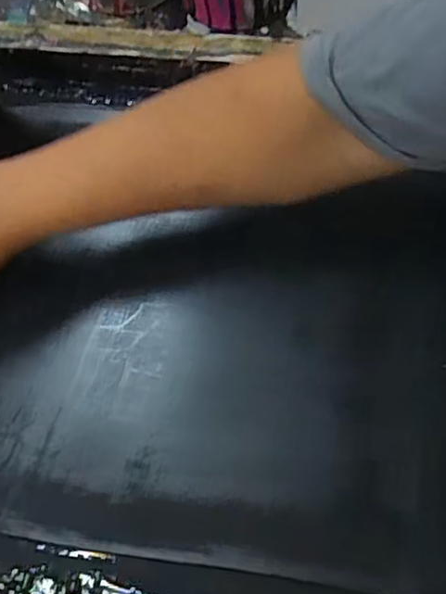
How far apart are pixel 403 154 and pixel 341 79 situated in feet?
0.172

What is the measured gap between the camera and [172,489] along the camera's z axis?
385mm

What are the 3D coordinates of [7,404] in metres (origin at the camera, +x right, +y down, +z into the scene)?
(-0.143, 0.067, 0.431)

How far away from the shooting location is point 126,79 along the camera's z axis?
1.607 ft

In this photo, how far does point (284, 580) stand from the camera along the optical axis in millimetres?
359

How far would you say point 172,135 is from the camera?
0.327m

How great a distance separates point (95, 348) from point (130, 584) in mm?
145

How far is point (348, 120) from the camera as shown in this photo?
0.966ft

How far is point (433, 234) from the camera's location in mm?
480

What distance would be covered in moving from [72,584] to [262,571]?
114 mm

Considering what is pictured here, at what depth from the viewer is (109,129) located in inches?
13.34

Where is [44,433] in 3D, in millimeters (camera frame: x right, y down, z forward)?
(-114, 83, 415)

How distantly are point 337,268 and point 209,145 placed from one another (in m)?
0.205

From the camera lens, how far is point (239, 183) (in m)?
0.335

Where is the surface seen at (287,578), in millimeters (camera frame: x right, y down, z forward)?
(40, 155, 359)

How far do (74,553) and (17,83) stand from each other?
38.2cm

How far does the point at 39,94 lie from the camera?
0.526 m

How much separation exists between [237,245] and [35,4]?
332 mm
